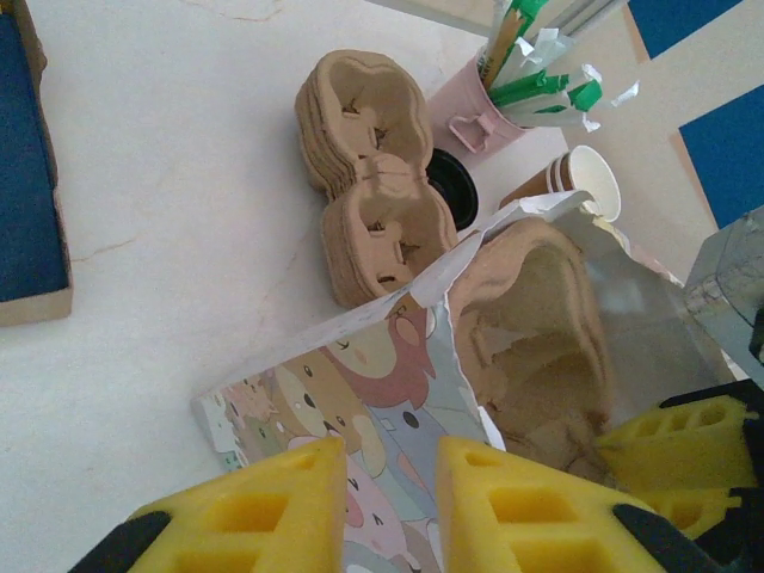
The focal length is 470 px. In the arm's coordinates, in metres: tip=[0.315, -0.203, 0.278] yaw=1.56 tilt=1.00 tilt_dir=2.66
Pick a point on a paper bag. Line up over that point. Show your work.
Paper bag: pixel (358, 400)
Where the gripper would land: (149, 475)
Offset right in the image: about 0.030 m
Offset up in the image: about 0.023 m
Image right, in the arm's axes = (cos(yaw), sin(yaw)) = (cos(1.56), sin(1.56)) = (0.011, 1.000)
Image up, in the arm's axes = (-sin(yaw), cos(yaw)) = (-1.000, 0.011)
Move = offset right * image right + offset up * image up = 0.030 * (0.011, 1.000) + 0.023 * (-1.000, 0.011) = (-0.023, 0.030) m
Target = tip + move = (0.315, -0.203) + (-0.023, 0.030) = (0.292, -0.173) m
Length of the move = sqrt((-0.023)^2 + 0.030^2) = 0.038 m
Lined up to begin with (within 0.02 m)? 0.038 >= 0.02, so no
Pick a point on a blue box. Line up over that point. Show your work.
Blue box: pixel (24, 179)
Where the gripper would land: (149, 475)
Offset right in the image: about -0.104 m
Offset up in the image: about 0.166 m
Image right, in the arm's axes = (cos(yaw), sin(yaw)) = (cos(1.56), sin(1.56)) = (0.011, 1.000)
Image up, in the arm's axes = (-sin(yaw), cos(yaw)) = (-1.000, 0.011)
Move = offset right * image right + offset up * image up = -0.104 * (0.011, 1.000) + 0.166 * (-1.000, 0.011) = (-0.167, -0.102) m
Target = tip + move = (0.315, -0.203) + (-0.167, -0.102) = (0.148, -0.305) m
Length of the move = sqrt((-0.167)^2 + (-0.102)^2) = 0.196 m
Lined up to begin with (within 0.02 m)? 0.196 >= 0.02, so no
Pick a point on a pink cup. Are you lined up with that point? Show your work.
Pink cup: pixel (472, 114)
Where the gripper would land: (149, 475)
Offset right in the image: about 0.208 m
Offset up in the image: about 0.316 m
Image right, in the arm's axes = (cos(yaw), sin(yaw)) = (cos(1.56), sin(1.56)) = (0.011, 1.000)
Image up, in the arm's axes = (-sin(yaw), cos(yaw)) = (-1.000, 0.011)
Move = offset right * image right + offset up * image up = 0.208 * (0.011, 1.000) + 0.316 * (-1.000, 0.011) = (-0.314, 0.211) m
Target = tip + move = (0.315, -0.203) + (-0.314, 0.211) = (0.001, 0.008) m
Length of the move = sqrt((-0.314)^2 + 0.211^2) = 0.378 m
Lined up (within 0.02 m)? 0.378 >= 0.02, so no
